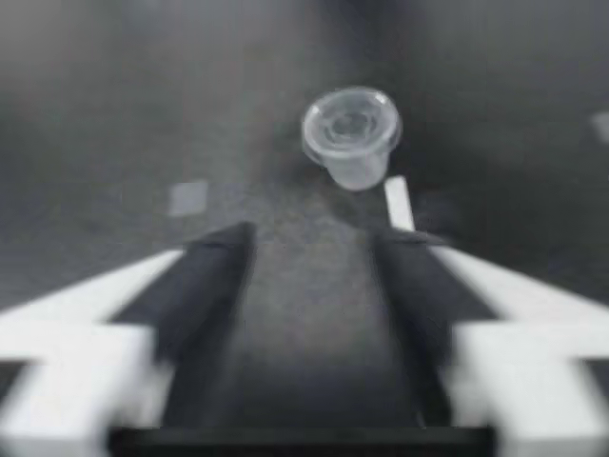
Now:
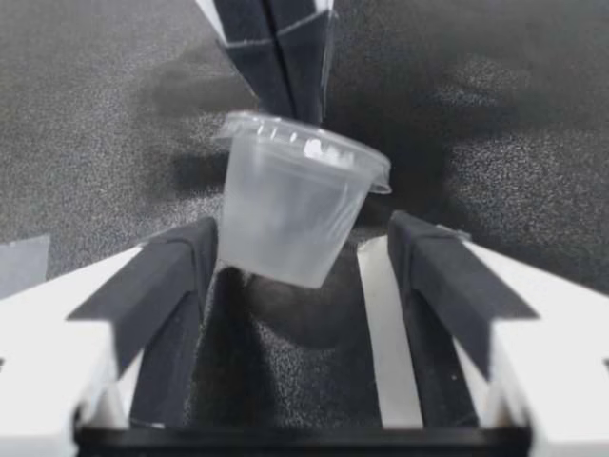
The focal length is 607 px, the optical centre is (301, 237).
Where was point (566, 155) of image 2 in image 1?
[501, 139]
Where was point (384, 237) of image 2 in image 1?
[400, 178]
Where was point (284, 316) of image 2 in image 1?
[344, 216]
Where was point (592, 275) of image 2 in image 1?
[510, 193]
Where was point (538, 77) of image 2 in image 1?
[489, 102]
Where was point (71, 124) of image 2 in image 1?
[217, 126]
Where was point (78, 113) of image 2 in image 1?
[221, 120]
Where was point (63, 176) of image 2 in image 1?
[213, 152]
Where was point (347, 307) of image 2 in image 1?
[379, 211]
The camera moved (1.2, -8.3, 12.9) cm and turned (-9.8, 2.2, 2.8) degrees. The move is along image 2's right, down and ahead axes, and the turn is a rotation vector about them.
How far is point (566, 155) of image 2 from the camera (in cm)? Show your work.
In image 1: (501, 139)
Lens distortion: small
With the camera's turn undone = (501, 139) rotated by (9.8, -2.2, -2.8) degrees = (476, 21)
Shift in y = 21 − 155 = -134 px
Pixels from centre = 21 − 237 = -216 px
Depth = (focal length × move down − pixels from centre × move ahead) ÷ shift = (607 × (-8.3) − (-216) × 12.9) ÷ (-134) = (-5038.1 − (-2786.4)) ÷ (-134) = -2251.7 ÷ (-134) = 16.8 cm
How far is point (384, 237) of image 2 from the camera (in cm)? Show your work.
In image 1: (400, 178)
Lens distortion: small
With the camera's turn undone = (400, 178) rotated by (9.8, -2.2, -2.8) degrees = (373, 67)
Shift in y = 67 − 237 = -170 px
Pixels from centre = 67 − 237 = -170 px
Depth = (focal length × move down − pixels from centre × move ahead) ÷ shift = (607 × (-8.3) − (-170) × 12.9) ÷ (-170) = (-5038.1 − (-2193)) ÷ (-170) = -2845.1 ÷ (-170) = 16.7 cm
